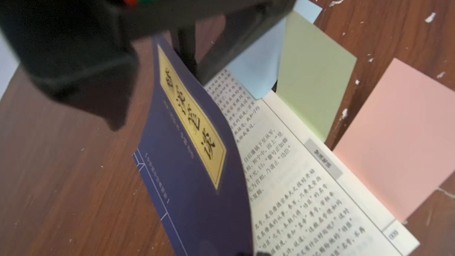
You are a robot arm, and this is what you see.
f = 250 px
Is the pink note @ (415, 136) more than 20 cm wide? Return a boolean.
False
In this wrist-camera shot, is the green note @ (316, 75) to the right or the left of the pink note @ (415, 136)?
Left
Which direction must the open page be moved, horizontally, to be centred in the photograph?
Left
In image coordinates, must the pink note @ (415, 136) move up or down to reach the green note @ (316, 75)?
Up
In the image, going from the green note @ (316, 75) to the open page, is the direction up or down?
Down
